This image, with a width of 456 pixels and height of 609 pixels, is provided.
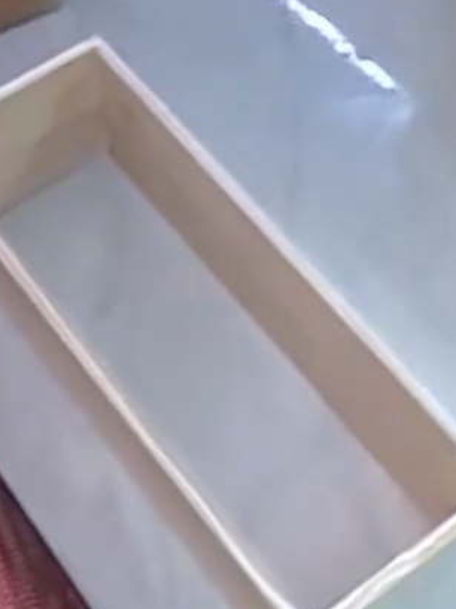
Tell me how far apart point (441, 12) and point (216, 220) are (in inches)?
11.94

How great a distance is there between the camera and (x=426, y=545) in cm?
41.3

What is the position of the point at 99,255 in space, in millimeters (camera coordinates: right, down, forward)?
(-79, -28, 574)

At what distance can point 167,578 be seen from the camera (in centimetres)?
48.3

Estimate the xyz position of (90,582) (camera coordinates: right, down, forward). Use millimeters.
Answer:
(-75, 150, 483)

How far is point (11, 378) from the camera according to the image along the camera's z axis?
530 mm

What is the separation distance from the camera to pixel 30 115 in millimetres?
576

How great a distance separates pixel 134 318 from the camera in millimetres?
563

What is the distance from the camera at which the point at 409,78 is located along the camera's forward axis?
700 millimetres

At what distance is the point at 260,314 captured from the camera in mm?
539

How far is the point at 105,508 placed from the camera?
19.62 inches

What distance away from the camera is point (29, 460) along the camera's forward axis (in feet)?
1.673

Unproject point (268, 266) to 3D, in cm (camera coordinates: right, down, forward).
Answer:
(2.1, -1.9, 50.3)
